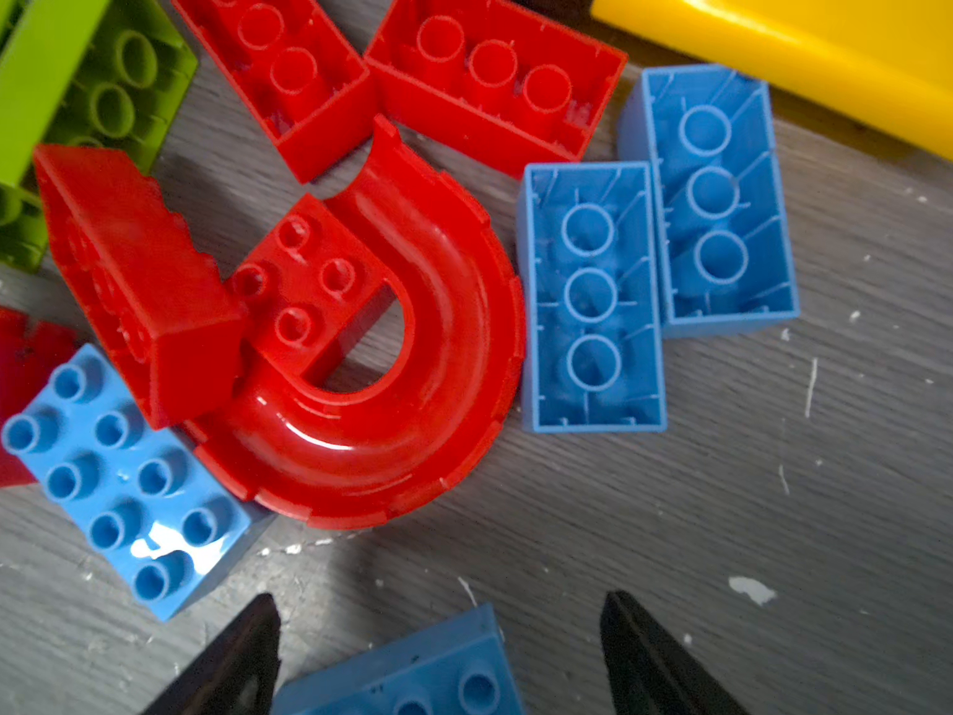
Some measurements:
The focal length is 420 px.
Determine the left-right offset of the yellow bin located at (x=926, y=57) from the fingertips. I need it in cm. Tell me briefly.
Probably 11 cm right.
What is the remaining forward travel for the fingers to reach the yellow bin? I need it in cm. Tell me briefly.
About 5 cm, forward only.
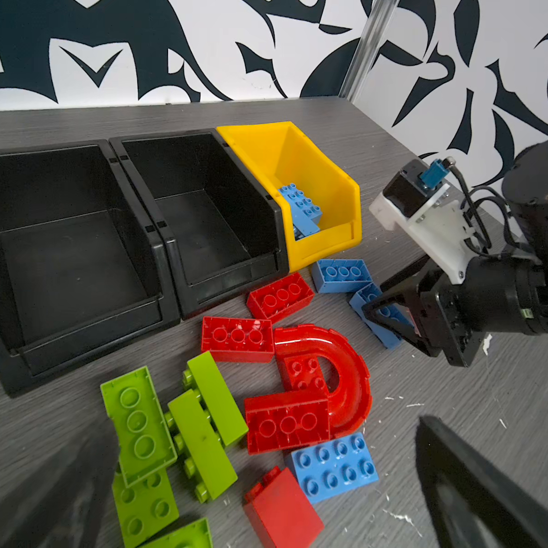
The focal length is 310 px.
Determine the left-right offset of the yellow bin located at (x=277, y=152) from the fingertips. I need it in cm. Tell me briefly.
Probably 3 cm right.
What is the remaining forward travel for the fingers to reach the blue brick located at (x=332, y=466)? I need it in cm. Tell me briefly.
About 8 cm, forward only.
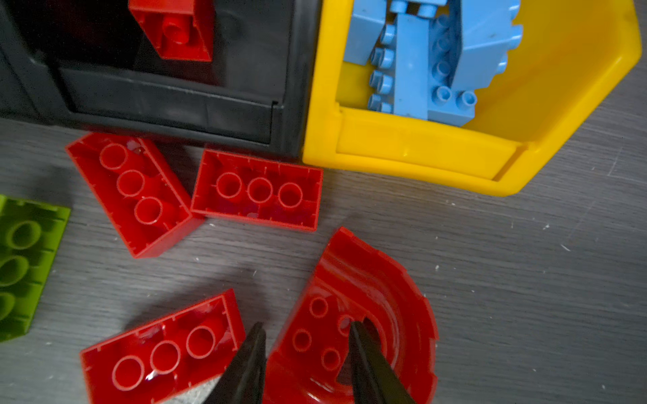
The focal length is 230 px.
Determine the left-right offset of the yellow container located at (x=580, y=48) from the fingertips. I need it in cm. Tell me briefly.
Probably 11 cm right.
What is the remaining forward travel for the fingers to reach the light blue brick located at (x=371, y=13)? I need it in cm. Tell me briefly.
About 9 cm, forward only.
